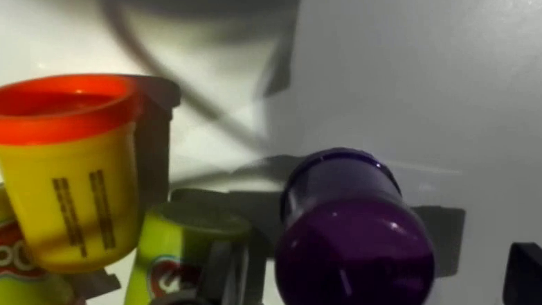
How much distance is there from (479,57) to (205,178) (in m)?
0.107

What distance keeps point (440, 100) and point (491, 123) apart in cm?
2.1

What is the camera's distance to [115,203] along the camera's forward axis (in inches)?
6.38

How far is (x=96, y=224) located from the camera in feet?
0.526

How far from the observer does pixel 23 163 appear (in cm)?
14.8

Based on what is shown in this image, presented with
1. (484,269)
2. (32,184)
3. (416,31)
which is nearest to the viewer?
(32,184)

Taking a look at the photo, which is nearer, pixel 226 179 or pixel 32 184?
pixel 32 184

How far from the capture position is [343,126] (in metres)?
0.186

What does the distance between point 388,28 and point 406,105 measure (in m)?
0.028

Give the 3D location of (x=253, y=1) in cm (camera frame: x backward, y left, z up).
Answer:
(-17.6, 0.6, 5.1)

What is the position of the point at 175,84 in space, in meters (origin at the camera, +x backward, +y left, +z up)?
(-0.185, 0.034, 0.024)

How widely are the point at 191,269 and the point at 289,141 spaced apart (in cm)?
6.0

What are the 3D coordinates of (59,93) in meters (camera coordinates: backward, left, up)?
(-0.177, 0.072, 0.020)

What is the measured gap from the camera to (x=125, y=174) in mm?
163

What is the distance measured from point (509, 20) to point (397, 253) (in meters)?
0.092

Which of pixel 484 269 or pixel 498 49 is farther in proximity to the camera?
pixel 484 269

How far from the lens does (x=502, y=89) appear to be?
18.1 cm

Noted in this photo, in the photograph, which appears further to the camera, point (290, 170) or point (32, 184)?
point (290, 170)

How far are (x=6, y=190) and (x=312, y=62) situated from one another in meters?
0.109

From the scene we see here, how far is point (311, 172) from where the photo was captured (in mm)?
180

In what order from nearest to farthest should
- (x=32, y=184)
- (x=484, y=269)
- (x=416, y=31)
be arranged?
(x=32, y=184) → (x=416, y=31) → (x=484, y=269)

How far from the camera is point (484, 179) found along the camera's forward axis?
0.190 metres

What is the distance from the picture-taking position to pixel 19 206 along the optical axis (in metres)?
0.159
